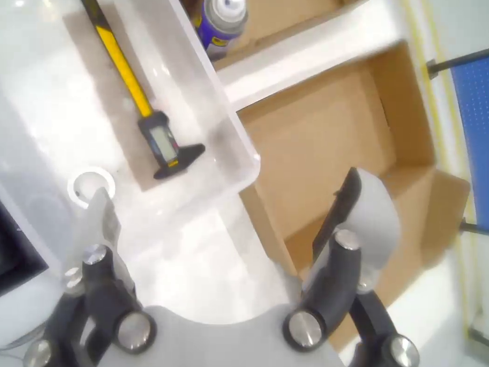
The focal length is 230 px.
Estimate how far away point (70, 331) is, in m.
0.072
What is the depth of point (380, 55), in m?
0.347
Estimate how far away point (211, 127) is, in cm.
26.6
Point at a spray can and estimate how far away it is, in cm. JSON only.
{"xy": [222, 21], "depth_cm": 19.2}
